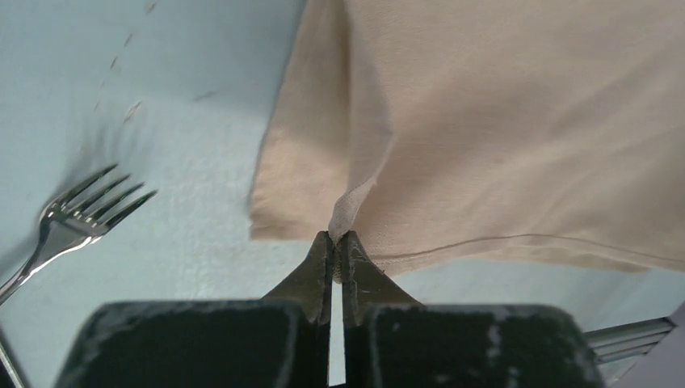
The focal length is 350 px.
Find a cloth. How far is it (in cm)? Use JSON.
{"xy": [476, 132], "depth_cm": 21.2}
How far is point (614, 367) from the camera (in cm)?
61.8
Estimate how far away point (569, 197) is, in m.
0.280
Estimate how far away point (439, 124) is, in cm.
20.1
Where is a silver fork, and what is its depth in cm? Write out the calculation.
Position in the image: (74, 222)
Opposite edges: (49, 203), (78, 248)
Size in pixels = √((78 - 49)² + (248 - 203)²) = 54 px
Actual size ≈ 2.6 cm
Depth = focal length × actual size / size in pixels = 350 × 2.6 / 54 = 16.9 cm
